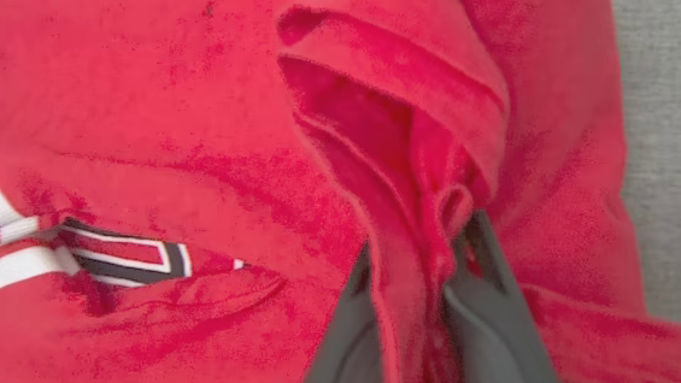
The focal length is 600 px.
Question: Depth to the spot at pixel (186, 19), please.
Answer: Approximately 20.1 cm.

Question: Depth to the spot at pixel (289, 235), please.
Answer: Approximately 17.9 cm.

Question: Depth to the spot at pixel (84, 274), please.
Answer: Approximately 20.8 cm.

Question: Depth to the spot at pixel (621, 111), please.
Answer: Approximately 15.4 cm.

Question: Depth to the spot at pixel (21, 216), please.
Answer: Approximately 20.9 cm.

